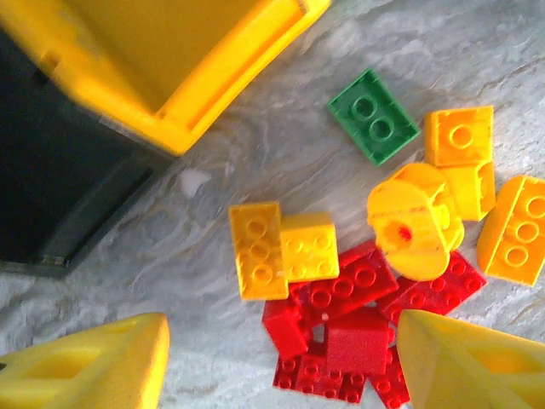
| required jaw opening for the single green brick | 1.2in |
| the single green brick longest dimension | 1.9in |
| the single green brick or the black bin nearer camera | the single green brick |
